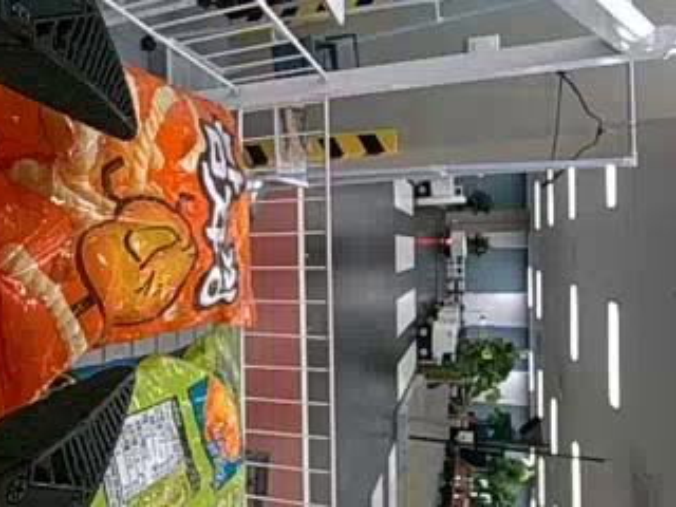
Question: Judge whether pixel [535, 438] lies more than 11 metres away from the camera.
A) No
B) Yes
Answer: A

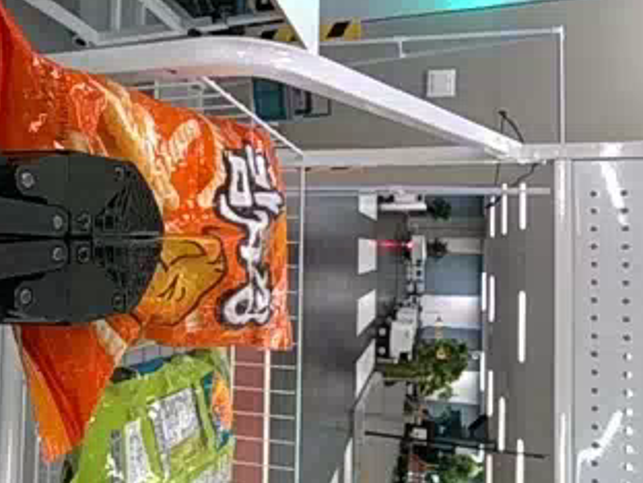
Question: Judge whether pixel [394, 380] lies more than 5 metres away from the camera.
A) No
B) Yes
Answer: B

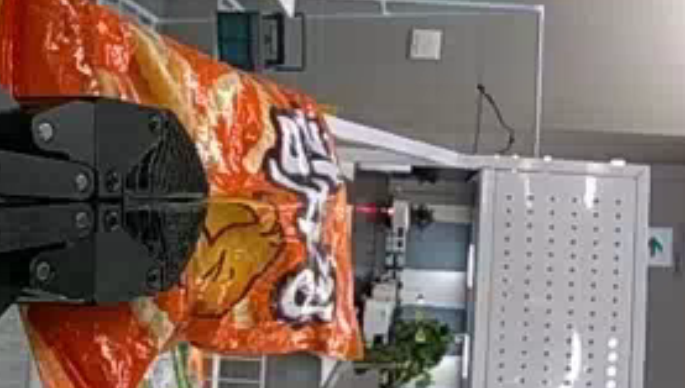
Question: Judge whether pixel [592, 243] lies more than 0.2 metres away from the camera.
A) No
B) Yes
Answer: B

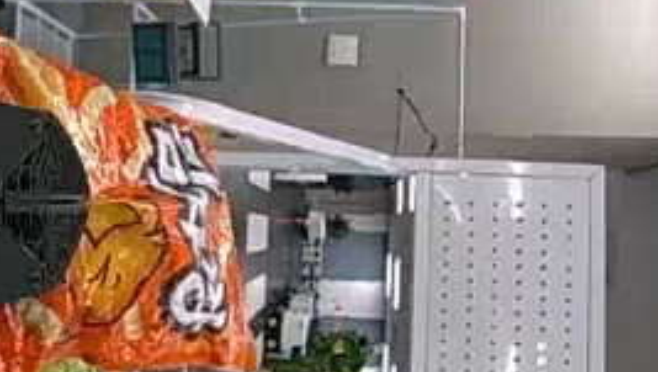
Question: Judge whether pixel [321, 16] lies more than 0.93 metres away from the camera.
A) No
B) Yes
Answer: B

